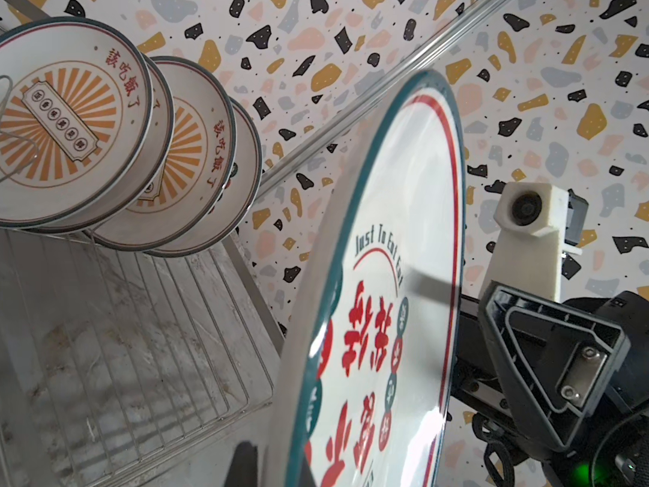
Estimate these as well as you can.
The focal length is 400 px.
Is the spot at (77, 289) further away from the camera than the spot at (54, 154)? Return a boolean.
True
From where this photo was taken, how far away is the spot at (558, 465)? Answer in a sentence.
From where the picture was taken, the spot at (558, 465) is about 30.1cm away.
Give the 3D distance separating the spot at (329, 63) and the spot at (453, 3). Answer in a sentence.
Between the spot at (329, 63) and the spot at (453, 3), the distance is 27.3cm.
Distance from the spot at (558, 465) to the spot at (624, 217)? Answer in a sentence.
A straight line from the spot at (624, 217) to the spot at (558, 465) would be 57.6cm long.
Along the viewing direction, how far away is the spot at (141, 163)? Answer in a sentence.
The range from the camera to the spot at (141, 163) is 29.4cm.
